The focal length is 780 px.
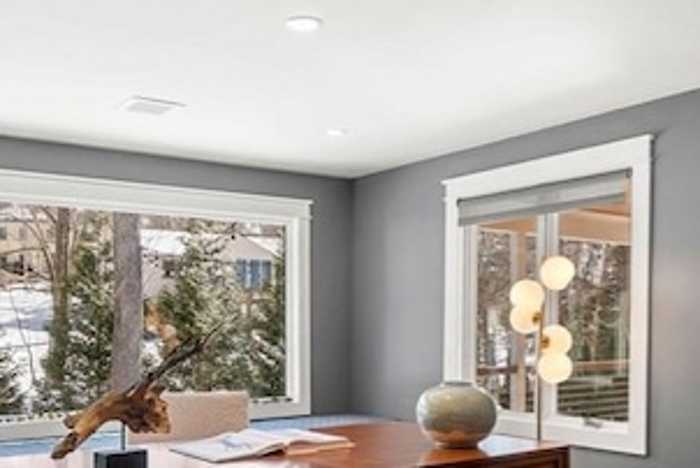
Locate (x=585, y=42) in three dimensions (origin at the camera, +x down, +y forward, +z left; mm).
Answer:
(-723, 3168, -906)

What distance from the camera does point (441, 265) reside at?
5029mm

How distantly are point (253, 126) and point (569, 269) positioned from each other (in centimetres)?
182

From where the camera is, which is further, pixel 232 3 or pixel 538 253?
pixel 538 253

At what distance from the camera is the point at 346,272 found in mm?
5764

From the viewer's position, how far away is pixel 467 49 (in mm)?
3222

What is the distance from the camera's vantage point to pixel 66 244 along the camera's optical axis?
463 cm

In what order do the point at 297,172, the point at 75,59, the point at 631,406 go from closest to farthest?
the point at 75,59 → the point at 631,406 → the point at 297,172

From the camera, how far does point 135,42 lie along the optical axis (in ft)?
10.1

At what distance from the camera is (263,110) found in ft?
13.1

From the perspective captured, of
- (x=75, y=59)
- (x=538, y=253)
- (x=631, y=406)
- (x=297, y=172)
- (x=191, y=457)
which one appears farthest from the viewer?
(x=297, y=172)

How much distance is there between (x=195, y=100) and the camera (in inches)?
151

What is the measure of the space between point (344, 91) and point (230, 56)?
2.16 ft

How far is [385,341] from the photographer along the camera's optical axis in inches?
213

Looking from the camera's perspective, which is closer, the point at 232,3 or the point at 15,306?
the point at 232,3

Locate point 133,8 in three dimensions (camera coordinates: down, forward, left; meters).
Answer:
(-0.76, 2.77, 0.75)

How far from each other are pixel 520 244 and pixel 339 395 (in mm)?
1816

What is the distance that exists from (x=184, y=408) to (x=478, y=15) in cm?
210

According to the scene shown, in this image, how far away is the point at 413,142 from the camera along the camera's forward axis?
15.6 ft

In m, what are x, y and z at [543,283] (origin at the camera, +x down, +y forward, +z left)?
(0.26, 3.93, -0.97)

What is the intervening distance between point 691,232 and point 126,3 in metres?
2.65

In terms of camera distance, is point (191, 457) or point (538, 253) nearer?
point (191, 457)

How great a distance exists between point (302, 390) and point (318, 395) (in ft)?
0.47
